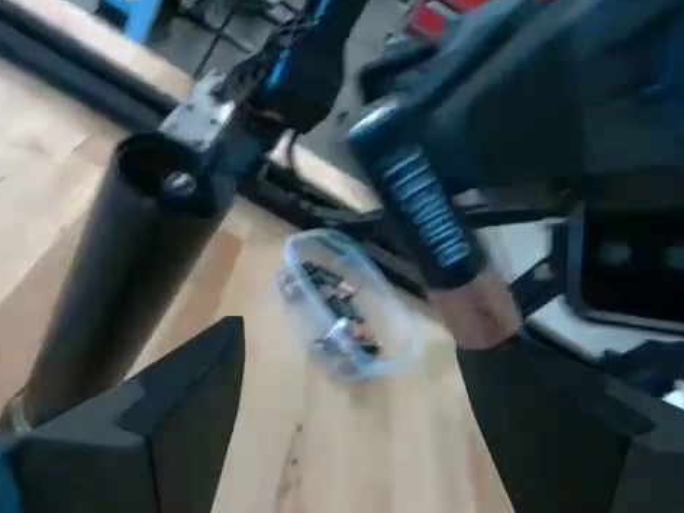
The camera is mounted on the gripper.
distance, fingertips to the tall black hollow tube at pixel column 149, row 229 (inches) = 2.6
